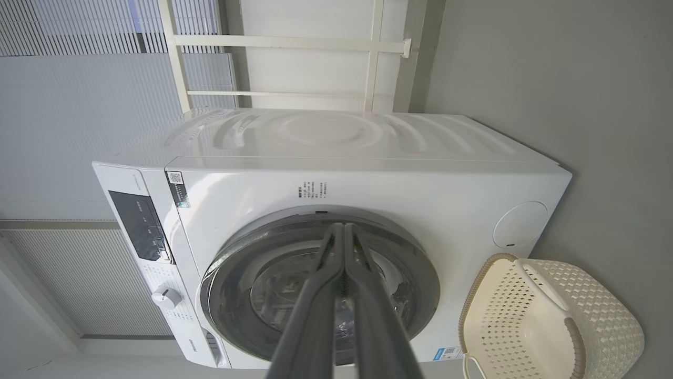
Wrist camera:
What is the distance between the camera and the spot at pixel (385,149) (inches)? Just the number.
18.8
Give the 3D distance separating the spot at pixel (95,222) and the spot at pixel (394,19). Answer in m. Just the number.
1.856
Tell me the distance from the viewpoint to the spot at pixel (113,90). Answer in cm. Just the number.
108.1
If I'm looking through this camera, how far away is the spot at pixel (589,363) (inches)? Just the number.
11.0
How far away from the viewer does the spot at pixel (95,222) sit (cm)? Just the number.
139.0
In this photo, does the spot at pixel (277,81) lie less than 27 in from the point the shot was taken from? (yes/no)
no
